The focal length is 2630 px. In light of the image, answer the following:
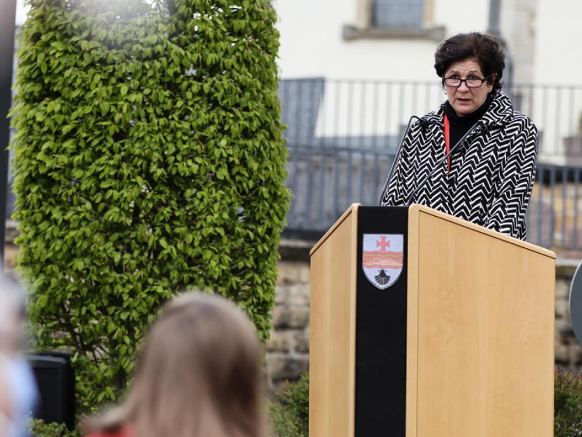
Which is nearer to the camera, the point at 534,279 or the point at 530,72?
the point at 534,279

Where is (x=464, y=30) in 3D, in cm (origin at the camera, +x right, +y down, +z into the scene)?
(287, -311, 4363)

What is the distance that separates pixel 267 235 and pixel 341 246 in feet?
22.0

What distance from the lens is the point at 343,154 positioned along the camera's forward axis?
3198 cm

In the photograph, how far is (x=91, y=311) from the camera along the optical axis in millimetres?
15463

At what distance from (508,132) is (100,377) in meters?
5.95

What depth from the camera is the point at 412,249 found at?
891 cm

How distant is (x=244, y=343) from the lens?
4.53 meters

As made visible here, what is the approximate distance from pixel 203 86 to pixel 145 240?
1.00 m

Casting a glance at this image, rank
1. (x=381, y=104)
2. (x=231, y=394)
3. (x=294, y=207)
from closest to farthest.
(x=231, y=394)
(x=294, y=207)
(x=381, y=104)

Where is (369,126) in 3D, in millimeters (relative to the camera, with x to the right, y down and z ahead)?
(1157, -1347, 38635)

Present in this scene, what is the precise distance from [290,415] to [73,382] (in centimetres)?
168

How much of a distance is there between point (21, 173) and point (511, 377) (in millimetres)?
7081

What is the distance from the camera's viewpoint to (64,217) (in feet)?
50.8

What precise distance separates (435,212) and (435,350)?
480 mm

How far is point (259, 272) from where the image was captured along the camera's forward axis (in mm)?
15933

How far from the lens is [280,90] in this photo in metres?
37.9

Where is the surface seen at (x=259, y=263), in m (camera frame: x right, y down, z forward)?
(-0.19, 0.27, 15.90)

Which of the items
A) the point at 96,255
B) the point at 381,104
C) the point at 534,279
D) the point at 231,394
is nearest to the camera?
the point at 231,394

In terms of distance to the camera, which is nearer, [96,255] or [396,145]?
[96,255]

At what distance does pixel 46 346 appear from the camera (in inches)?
621

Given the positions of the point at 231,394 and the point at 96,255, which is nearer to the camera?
the point at 231,394

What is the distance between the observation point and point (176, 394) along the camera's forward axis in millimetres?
4450
